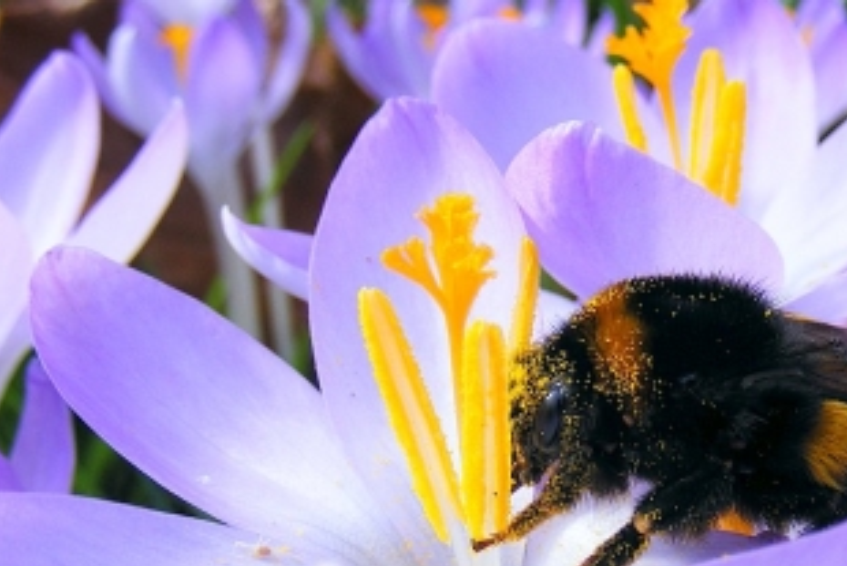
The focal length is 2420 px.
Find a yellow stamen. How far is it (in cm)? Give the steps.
Pixel: (408, 411)
Edge pixels: (370, 291), (446, 540)
Size in the image = √((446 − 370)² + (540 − 291)²) = 260 px
Real size ≈ 1.4 cm
Distance = focal length × real size / size in the image = 2420 × 1.4 / 260 = 13.0 cm
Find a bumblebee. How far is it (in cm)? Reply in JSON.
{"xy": [706, 414], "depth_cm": 11.9}
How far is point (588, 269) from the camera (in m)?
0.134
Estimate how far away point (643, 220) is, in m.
0.135
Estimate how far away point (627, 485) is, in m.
0.121
